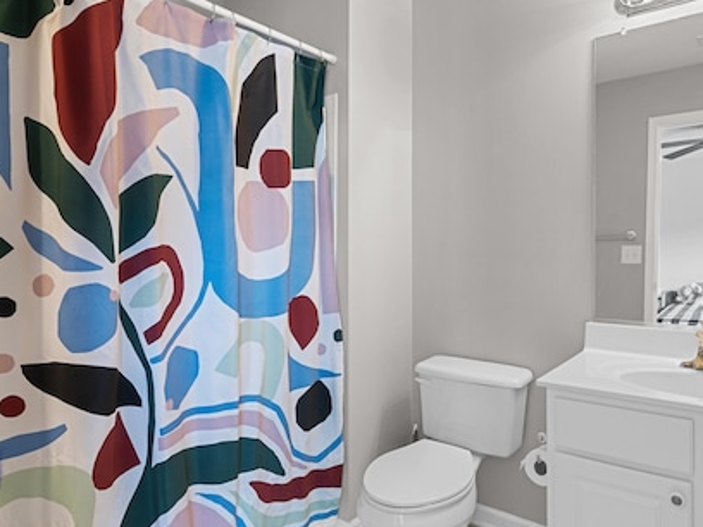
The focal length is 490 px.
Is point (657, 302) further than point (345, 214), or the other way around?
point (345, 214)

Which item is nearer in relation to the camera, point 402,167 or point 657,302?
point 657,302

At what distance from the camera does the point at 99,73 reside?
1.39 metres

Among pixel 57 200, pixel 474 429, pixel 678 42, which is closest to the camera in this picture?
pixel 57 200

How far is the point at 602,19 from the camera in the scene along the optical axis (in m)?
1.77

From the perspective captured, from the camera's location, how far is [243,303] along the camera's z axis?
1.78 meters

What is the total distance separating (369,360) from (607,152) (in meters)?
1.26

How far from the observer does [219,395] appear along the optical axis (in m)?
1.69

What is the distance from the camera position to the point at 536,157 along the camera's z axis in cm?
195

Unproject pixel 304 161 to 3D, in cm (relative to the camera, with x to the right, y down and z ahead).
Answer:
(-18, -41, 195)

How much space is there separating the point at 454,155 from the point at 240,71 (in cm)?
98

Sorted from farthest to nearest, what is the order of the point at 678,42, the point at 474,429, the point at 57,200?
the point at 474,429 → the point at 678,42 → the point at 57,200

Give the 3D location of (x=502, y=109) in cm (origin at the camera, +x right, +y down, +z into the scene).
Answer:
(64, -65, 203)

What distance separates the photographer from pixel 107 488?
141 centimetres

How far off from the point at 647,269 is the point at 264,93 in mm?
1540

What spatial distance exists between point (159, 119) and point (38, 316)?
655mm

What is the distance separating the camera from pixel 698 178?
5.36 feet

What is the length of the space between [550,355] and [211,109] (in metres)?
1.56

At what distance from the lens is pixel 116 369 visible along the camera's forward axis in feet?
4.61

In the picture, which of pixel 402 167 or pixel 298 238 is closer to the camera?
pixel 298 238

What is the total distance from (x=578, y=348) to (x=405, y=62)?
1.48 meters

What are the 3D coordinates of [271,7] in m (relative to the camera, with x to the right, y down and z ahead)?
(-0.37, -1.19, 2.29)

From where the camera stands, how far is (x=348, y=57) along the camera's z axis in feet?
6.62
